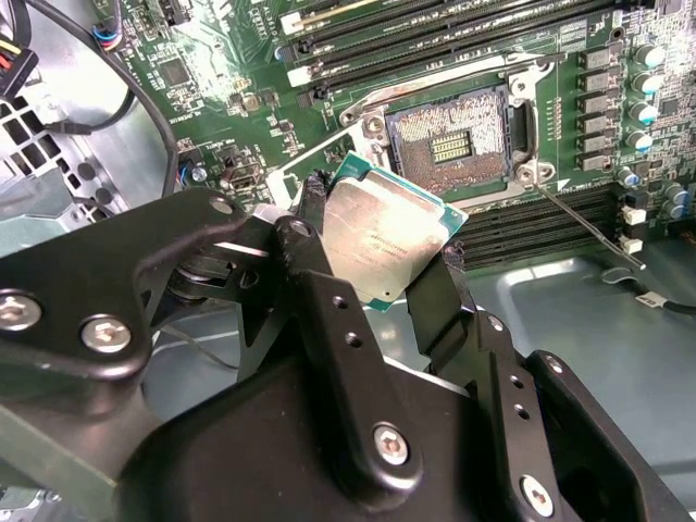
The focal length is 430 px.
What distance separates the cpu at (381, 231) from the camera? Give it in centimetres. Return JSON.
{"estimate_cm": 14.3}

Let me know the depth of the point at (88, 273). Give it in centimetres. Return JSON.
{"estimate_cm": 7.0}

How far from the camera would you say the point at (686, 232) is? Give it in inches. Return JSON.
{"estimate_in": 9.7}

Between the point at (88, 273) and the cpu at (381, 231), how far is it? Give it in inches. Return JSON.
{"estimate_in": 3.6}

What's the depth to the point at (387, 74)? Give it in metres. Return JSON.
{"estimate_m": 0.200}

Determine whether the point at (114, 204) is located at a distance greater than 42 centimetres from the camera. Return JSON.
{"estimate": false}

